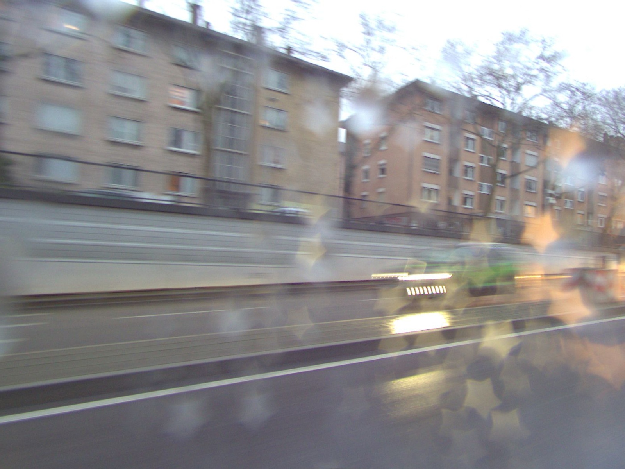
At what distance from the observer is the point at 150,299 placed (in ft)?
40.3

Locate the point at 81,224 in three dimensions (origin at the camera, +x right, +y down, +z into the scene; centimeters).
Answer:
(-665, -26, 1163)

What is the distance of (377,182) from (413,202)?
5.81 metres

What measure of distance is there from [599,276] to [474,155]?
1289 inches

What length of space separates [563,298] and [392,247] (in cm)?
821

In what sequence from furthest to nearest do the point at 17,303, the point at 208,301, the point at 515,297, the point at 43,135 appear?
the point at 43,135 → the point at 208,301 → the point at 17,303 → the point at 515,297

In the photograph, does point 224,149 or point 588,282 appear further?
point 224,149

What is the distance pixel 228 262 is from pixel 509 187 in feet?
121

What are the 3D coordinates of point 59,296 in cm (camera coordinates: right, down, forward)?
(-675, 160, 1081)

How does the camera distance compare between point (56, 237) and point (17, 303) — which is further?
point (56, 237)

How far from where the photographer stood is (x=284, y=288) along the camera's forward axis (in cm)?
1389

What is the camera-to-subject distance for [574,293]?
864cm

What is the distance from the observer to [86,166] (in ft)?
78.1

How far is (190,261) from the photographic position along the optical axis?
12.9 meters

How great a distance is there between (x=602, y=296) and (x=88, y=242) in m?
13.6

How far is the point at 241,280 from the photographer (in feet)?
45.1

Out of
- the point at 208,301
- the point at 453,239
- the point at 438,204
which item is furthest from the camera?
the point at 438,204

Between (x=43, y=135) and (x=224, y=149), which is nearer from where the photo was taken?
(x=43, y=135)

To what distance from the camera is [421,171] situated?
35032 mm

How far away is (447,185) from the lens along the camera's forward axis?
3782 centimetres

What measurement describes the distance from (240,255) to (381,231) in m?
6.16

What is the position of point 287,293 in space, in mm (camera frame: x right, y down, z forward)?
(-912, 2097, 14346)

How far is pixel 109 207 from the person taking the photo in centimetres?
1193
